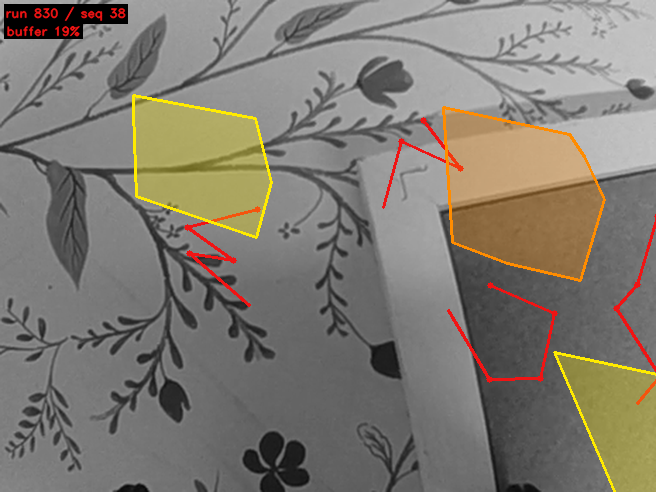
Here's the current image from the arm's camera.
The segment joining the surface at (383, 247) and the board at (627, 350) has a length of 0.06 m.
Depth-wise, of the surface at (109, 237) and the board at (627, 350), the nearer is the board at (627, 350).
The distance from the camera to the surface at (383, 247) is 0.10 m.
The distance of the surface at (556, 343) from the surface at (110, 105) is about 0.14 m.
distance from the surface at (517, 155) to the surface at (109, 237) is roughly 0.11 m
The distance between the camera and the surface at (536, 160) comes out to 0.10 m.
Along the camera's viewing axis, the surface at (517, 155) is 0.11 m out.
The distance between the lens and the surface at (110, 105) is 0.13 m.
